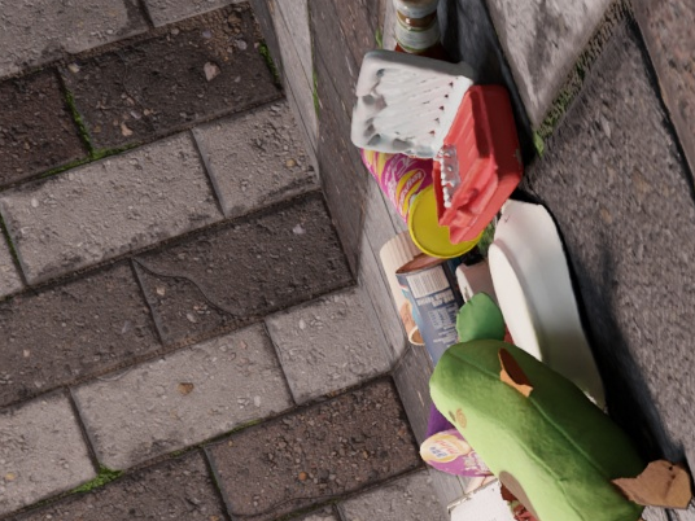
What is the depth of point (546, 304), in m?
0.90
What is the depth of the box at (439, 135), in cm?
89.9
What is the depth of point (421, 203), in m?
1.08
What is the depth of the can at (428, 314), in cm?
119.9
